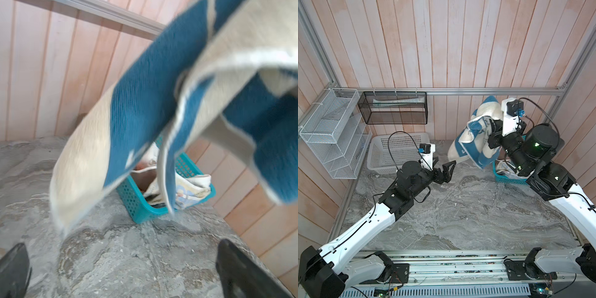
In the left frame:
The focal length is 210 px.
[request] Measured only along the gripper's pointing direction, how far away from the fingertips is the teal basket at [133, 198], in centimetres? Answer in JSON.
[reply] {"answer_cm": 31.7}
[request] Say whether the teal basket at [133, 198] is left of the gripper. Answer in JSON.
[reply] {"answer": false}
